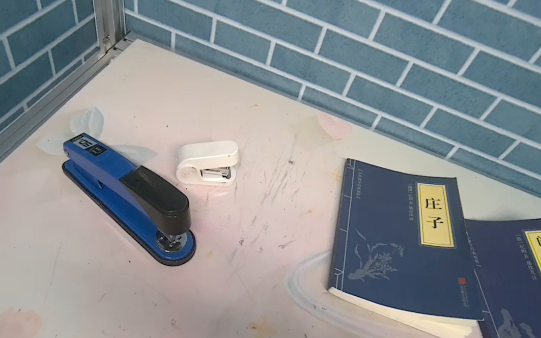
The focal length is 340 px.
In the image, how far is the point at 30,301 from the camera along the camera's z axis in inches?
9.66

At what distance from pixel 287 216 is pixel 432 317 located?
0.529ft

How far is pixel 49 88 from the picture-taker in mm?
462

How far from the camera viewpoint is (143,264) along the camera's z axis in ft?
0.947

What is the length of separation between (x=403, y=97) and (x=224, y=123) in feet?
0.855

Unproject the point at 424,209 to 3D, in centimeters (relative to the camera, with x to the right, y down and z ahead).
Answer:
(17.0, 4.5, 39.1)

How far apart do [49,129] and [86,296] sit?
7.56 inches

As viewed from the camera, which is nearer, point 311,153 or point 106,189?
point 106,189

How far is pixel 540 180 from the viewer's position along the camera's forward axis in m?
0.536

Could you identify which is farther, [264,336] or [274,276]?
[274,276]

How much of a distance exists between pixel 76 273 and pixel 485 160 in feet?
1.832

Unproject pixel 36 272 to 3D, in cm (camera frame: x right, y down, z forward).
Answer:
(-19.1, 7.9, 26.1)

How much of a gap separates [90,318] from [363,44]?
0.441m

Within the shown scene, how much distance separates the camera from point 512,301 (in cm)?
35.6

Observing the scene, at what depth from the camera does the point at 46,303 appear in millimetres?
247

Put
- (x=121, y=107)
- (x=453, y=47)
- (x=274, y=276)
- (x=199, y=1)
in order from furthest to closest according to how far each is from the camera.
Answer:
(x=199, y=1), (x=453, y=47), (x=121, y=107), (x=274, y=276)

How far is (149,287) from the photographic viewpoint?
276 millimetres

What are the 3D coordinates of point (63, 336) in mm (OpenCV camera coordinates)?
(-155, 117, 235)

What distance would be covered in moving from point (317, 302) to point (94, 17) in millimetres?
488

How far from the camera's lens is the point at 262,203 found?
1.210 feet

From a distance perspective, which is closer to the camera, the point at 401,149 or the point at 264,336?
the point at 264,336

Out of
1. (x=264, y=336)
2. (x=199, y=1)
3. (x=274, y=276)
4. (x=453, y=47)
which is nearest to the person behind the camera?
(x=264, y=336)

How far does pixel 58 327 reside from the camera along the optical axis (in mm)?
238
